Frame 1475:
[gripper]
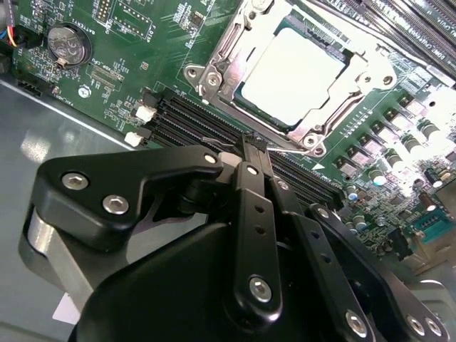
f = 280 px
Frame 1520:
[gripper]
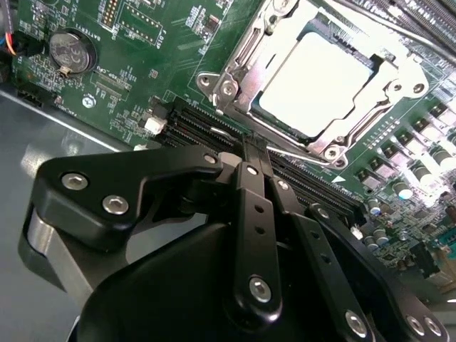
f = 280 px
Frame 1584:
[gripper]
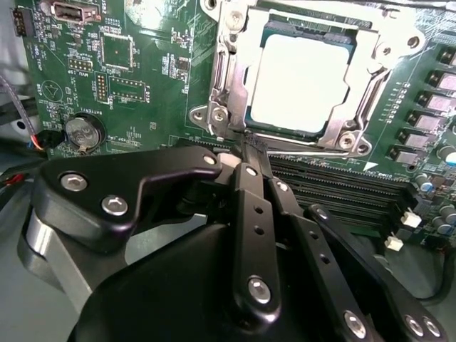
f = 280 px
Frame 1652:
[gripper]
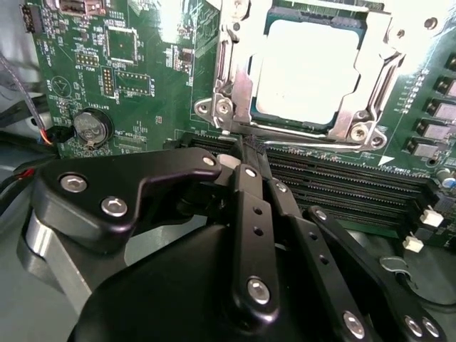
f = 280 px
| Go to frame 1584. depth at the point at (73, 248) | 0.068 m |
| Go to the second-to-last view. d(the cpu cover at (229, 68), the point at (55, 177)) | 0.094 m |
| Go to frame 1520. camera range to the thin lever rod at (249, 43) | 0.131 m |
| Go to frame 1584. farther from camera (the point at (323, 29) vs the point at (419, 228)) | The point at (419, 228) |
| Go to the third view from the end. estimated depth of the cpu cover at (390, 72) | 0.133 m |
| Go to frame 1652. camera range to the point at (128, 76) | 0.152 m |
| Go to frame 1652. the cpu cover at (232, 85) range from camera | 0.140 m |
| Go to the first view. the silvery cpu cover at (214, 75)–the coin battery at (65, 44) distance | 0.084 m |
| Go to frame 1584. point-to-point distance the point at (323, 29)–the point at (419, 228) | 0.144 m |
